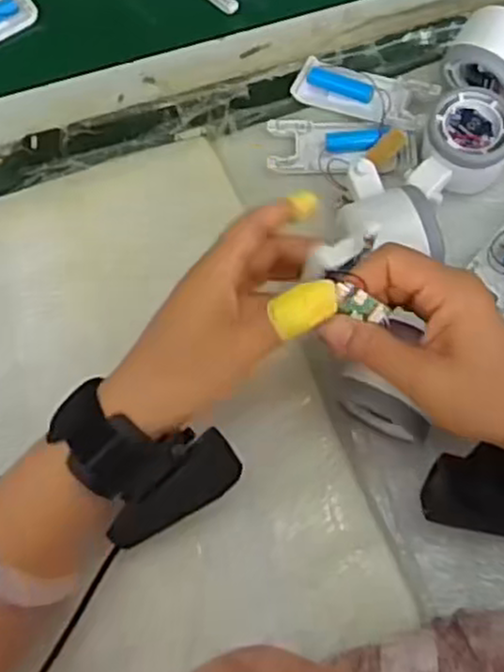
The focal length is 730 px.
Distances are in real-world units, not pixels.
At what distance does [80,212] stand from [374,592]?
0.296m

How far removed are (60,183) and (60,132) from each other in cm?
5.2

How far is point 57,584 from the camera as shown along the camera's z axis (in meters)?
0.415

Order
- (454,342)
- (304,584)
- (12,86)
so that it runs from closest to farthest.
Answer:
(454,342)
(304,584)
(12,86)

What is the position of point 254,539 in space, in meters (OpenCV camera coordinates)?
(0.004, 0.110, 0.451)

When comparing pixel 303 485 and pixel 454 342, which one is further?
pixel 303 485

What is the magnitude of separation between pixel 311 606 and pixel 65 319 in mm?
225

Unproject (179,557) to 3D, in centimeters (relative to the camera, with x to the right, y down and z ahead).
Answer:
(-3.8, 11.9, 45.3)

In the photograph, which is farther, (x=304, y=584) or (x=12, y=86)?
(x=12, y=86)

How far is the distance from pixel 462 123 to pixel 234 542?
29.3 cm

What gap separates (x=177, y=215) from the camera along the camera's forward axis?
496 mm

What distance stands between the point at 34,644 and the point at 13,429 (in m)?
0.117

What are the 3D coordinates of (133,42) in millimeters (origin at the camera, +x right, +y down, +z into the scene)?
(-96, -237, 567)

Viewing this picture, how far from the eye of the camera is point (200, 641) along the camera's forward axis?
0.447 metres

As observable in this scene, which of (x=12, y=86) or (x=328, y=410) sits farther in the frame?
(x=12, y=86)

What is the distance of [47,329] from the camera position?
490 millimetres

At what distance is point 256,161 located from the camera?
51.3 cm

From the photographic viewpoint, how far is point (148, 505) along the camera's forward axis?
1.364 feet

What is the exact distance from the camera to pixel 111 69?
551 millimetres

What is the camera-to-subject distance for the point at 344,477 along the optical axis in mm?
452

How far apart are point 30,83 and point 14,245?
152mm

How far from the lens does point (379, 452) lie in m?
0.462

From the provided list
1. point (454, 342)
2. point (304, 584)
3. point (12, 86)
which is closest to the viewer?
point (454, 342)
